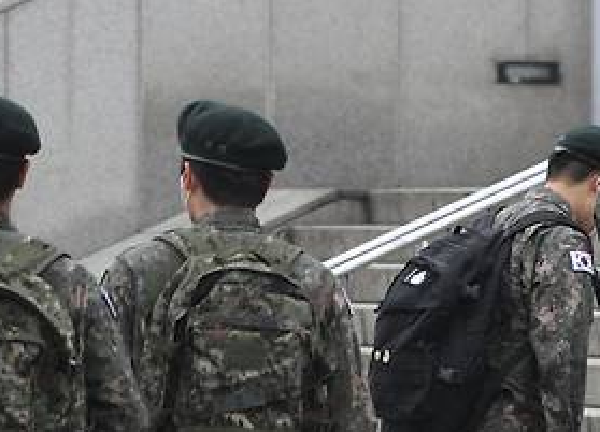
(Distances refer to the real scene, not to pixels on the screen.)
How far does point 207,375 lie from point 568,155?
4.05 m

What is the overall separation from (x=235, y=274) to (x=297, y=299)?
0.59ft

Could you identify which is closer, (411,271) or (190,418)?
(190,418)

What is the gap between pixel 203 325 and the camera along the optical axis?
1322cm

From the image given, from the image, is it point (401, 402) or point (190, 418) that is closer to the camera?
point (190, 418)

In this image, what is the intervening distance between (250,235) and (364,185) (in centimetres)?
1726

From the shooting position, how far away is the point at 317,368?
44.1 feet

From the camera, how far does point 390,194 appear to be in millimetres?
29976

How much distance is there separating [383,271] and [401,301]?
10.5 m

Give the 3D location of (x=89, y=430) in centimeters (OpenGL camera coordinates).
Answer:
(-45, -46, -1235)

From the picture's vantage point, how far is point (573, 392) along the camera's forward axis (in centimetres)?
1623

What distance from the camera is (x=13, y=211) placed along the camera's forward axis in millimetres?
29729

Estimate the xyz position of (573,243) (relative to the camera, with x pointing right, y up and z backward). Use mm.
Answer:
(777, -79, -16531)

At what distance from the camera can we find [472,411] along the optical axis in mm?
16647

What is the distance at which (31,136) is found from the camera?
1233 centimetres

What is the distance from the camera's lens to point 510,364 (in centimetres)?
1668

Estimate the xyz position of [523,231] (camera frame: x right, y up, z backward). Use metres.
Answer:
(0.64, -0.04, -16.66)

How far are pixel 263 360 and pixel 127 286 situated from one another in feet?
1.53

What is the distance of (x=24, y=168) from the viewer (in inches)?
487

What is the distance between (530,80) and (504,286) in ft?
46.2
